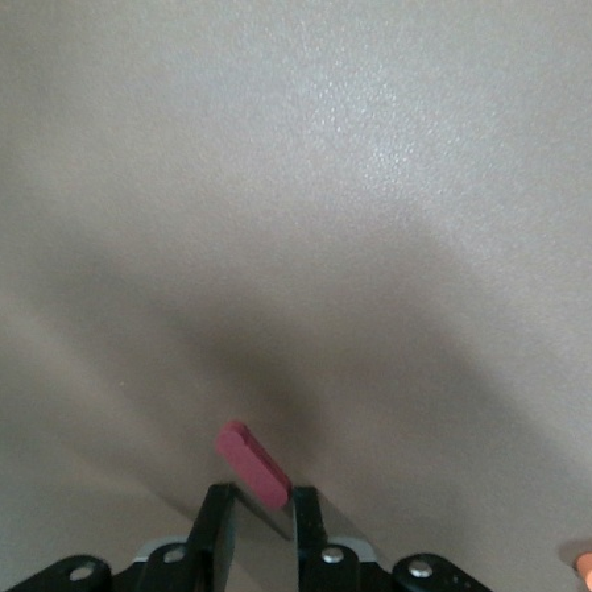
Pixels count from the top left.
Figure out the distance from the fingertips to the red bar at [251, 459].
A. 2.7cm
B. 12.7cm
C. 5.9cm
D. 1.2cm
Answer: A. 2.7cm
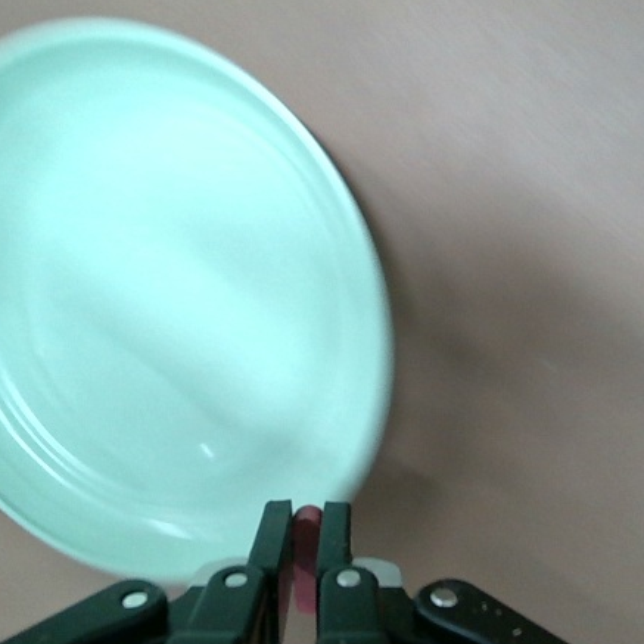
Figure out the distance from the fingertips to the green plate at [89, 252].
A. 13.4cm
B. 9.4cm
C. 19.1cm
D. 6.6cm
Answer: A. 13.4cm
